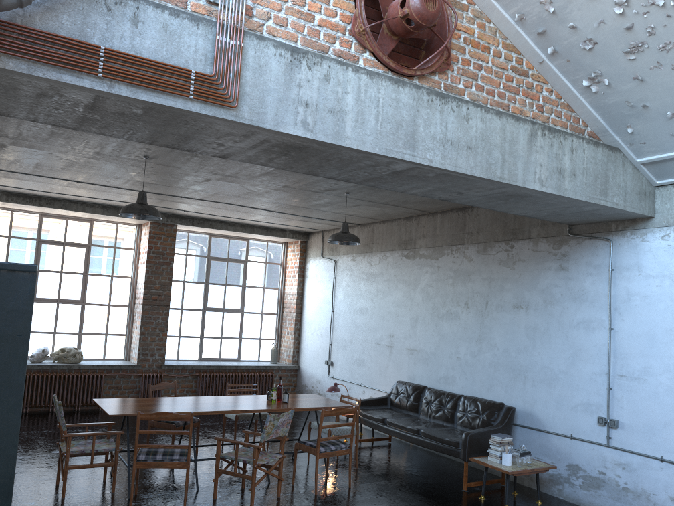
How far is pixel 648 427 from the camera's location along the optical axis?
6527 mm

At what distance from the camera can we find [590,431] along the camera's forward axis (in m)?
7.13

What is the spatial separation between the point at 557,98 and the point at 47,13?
4.75 metres

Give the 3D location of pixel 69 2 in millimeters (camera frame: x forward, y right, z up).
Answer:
(3600, -1628, 1523)

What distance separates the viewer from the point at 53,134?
21.5 ft

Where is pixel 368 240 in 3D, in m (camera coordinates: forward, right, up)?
(11.63, 0.62, 0.24)

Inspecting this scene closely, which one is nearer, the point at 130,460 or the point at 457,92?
the point at 457,92

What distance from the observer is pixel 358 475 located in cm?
785

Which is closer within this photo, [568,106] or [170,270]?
[568,106]

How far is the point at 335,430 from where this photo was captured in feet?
26.4

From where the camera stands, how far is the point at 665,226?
660 cm

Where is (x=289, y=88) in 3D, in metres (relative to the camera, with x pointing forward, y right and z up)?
(4.36, -0.35, 1.21)

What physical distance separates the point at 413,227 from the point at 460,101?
5299mm

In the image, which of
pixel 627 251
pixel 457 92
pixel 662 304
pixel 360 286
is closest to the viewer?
pixel 457 92

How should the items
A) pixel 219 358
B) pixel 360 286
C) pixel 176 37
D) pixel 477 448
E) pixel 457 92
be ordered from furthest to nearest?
1. pixel 219 358
2. pixel 360 286
3. pixel 477 448
4. pixel 457 92
5. pixel 176 37

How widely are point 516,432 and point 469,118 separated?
15.6 ft

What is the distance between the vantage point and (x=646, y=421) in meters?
6.56

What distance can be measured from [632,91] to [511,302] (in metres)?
3.54

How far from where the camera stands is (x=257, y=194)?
940 cm

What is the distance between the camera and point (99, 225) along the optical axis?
12.3 metres

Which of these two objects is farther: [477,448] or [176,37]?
[477,448]

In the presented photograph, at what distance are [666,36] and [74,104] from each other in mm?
4717

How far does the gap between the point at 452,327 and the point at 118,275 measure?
7116mm
